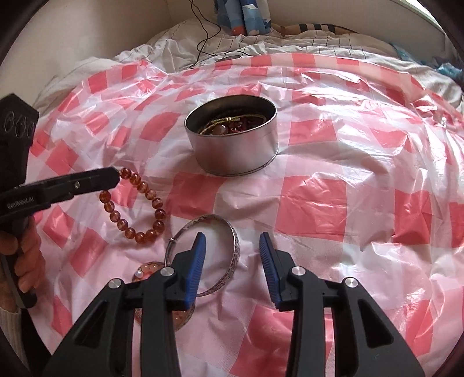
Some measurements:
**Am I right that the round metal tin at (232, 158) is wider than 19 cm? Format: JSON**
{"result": false}

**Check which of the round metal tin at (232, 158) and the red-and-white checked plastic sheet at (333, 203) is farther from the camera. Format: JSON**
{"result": "round metal tin"}

